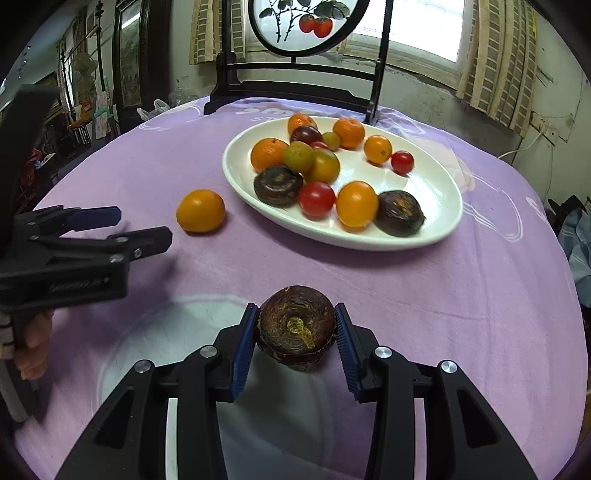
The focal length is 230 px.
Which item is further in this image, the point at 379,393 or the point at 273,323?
the point at 273,323

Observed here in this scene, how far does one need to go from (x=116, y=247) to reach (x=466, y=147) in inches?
22.72

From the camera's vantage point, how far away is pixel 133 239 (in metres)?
0.109

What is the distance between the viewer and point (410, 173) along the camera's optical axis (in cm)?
25.6

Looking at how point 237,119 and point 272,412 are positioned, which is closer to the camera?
point 272,412

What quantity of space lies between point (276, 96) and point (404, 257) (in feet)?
1.410

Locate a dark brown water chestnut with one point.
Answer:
[295, 326]

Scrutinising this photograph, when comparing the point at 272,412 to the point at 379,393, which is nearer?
the point at 379,393

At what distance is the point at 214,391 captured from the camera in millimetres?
63

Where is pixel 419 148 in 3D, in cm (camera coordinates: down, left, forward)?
(-14.4, -16.9, 25.9)

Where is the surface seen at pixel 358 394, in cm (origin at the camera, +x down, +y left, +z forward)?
(5.0, -2.2, 6.7)

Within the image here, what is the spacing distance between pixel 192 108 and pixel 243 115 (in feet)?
0.563

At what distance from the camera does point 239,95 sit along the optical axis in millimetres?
431

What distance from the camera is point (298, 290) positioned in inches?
4.50

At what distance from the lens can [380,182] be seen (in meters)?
0.239

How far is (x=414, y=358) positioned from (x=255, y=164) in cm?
21.6

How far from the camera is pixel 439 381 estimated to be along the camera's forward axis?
6.0 cm

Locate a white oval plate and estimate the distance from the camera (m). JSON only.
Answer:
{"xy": [439, 184], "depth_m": 0.224}

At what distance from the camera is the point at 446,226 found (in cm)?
15.9
